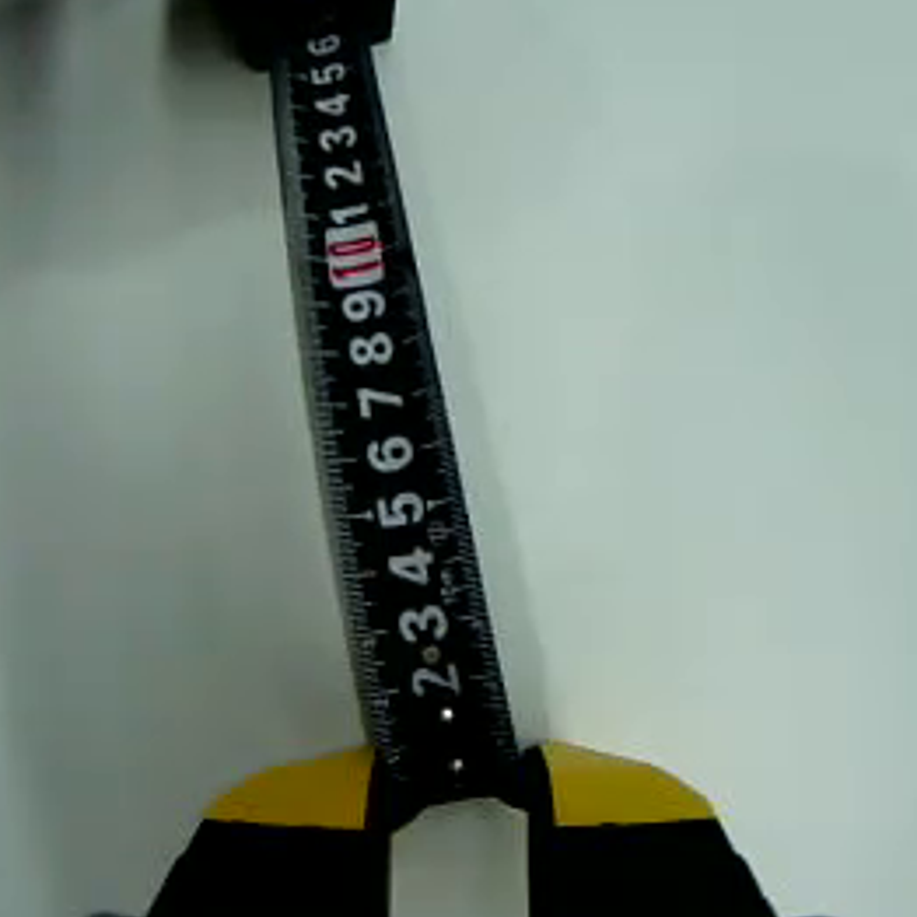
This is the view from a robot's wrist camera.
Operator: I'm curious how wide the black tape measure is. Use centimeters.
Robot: 2.1
